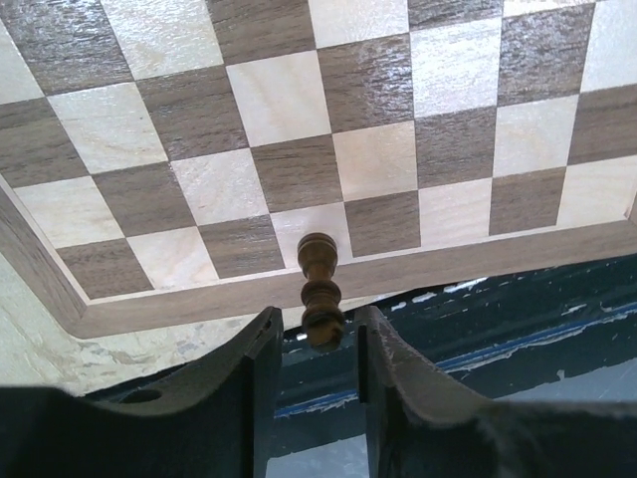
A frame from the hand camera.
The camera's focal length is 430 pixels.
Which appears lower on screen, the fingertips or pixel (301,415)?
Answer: Pixel (301,415).
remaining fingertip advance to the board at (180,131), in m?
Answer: About 0.050m.
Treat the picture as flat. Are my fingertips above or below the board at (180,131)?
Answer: Below.
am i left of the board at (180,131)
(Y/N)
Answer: N
